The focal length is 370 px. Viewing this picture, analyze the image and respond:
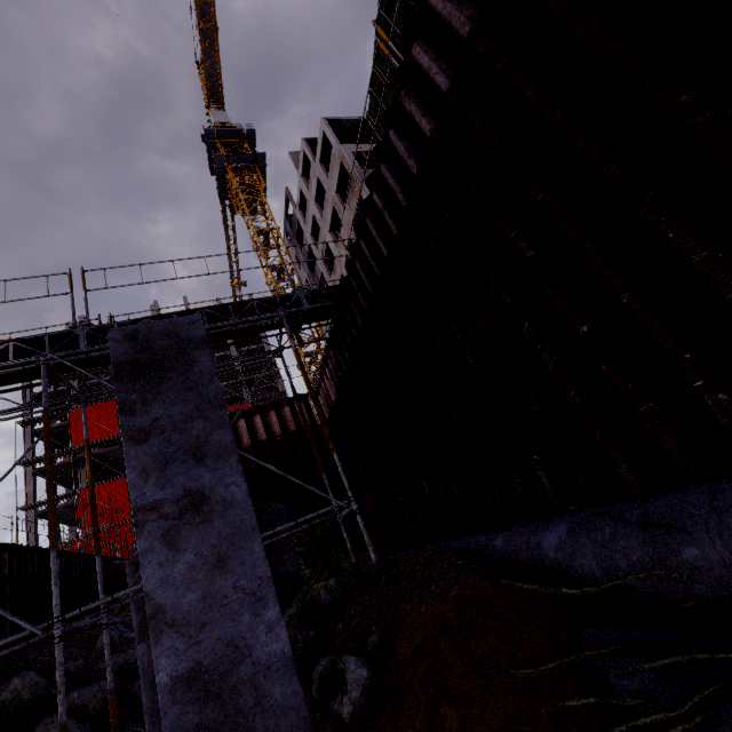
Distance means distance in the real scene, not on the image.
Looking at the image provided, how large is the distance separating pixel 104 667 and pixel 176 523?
1475 centimetres

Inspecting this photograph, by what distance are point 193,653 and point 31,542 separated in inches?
1663

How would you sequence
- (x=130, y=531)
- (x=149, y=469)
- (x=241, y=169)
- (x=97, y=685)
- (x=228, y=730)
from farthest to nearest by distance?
(x=241, y=169), (x=130, y=531), (x=97, y=685), (x=149, y=469), (x=228, y=730)

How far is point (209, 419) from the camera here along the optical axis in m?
2.36

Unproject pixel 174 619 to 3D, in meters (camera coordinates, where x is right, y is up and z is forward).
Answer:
(-0.96, -1.27, 1.84)

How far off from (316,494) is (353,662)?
25.4 ft

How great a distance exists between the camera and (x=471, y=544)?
480 cm

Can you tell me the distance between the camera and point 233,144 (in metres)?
43.6

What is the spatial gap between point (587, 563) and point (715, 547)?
1.05m

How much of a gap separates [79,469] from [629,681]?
43.0 m

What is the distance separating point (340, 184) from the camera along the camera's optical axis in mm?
30531

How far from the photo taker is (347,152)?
90.2 ft

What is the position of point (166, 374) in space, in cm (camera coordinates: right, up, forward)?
(-133, -6, 244)

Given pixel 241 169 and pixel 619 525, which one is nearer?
pixel 619 525

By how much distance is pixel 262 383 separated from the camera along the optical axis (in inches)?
1785

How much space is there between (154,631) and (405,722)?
2503 mm

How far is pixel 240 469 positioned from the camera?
225 centimetres

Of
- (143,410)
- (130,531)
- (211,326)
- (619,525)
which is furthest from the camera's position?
(130,531)

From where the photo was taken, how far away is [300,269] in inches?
1795

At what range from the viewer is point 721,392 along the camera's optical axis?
2506mm

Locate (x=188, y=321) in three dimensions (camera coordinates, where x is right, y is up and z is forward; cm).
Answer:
(-130, 32, 267)
